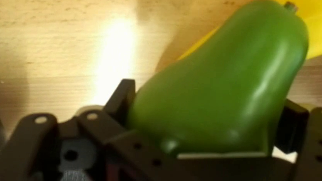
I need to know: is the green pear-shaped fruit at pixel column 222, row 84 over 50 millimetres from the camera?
yes
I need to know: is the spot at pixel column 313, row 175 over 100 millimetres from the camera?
no
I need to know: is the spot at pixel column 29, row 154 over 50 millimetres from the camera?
yes
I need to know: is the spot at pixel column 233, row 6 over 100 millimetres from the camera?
yes
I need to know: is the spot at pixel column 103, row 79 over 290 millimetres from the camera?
no
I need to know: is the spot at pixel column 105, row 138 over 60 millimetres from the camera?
yes
